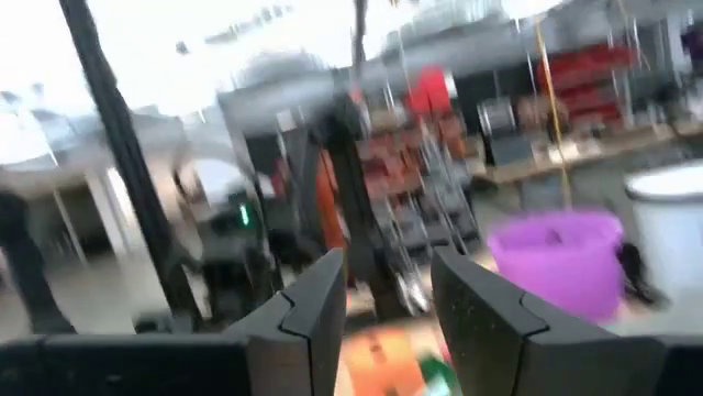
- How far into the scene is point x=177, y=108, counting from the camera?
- About 4.21 metres
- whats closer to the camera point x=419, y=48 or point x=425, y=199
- Point x=425, y=199
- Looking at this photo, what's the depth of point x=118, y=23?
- About 3.69 metres
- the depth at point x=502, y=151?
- About 2.17 metres
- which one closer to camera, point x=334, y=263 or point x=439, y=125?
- Point x=334, y=263
